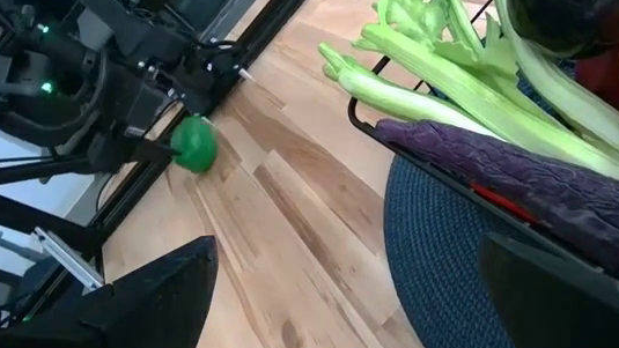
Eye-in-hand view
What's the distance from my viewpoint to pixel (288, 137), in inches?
19.3 in
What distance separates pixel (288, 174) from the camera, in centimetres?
45.5 cm
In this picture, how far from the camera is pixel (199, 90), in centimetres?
64.6 cm
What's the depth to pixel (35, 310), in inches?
27.2 in
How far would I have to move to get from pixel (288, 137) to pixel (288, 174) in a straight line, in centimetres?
5.9 cm
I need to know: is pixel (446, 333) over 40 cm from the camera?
nope
